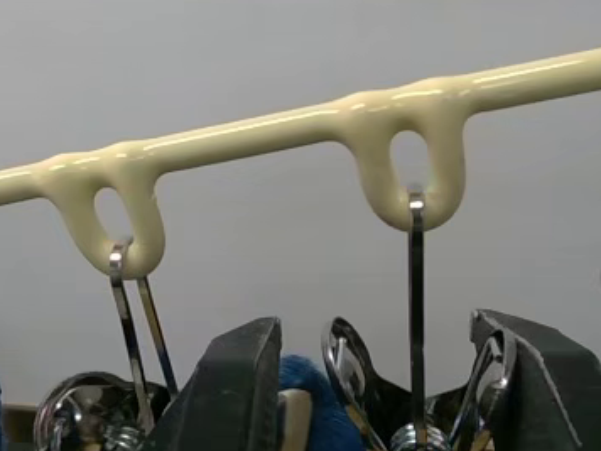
camera range to the spot at pixel x=270, y=374: 9 centimetres
the spot at pixel x=443, y=184 depth (from camera): 10 centimetres
the spot at pixel x=147, y=389 depth estimate: 10 centimetres
less depth (the spot at pixel x=439, y=448 vs the spot at pixel x=14, y=196): the spot at pixel x=439, y=448
